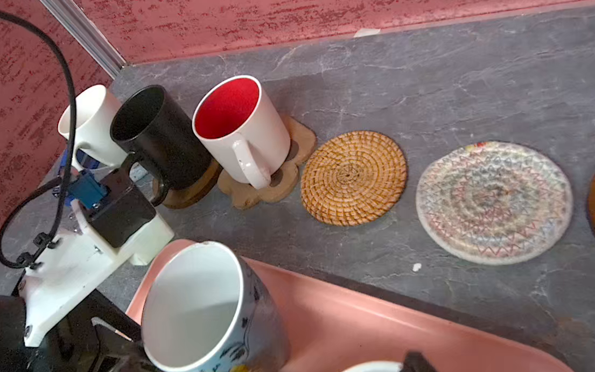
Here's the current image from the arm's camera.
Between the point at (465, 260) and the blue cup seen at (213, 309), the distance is 19.8 centimetres.
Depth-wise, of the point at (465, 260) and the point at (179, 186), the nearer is the point at (465, 260).
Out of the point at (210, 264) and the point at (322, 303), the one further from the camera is the point at (322, 303).
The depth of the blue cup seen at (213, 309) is 28.3 centimetres.
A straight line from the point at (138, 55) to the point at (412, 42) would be 57.9 centimetres long.
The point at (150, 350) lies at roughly 23.2 centimetres from the camera.
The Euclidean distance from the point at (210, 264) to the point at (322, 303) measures 10.7 centimetres.
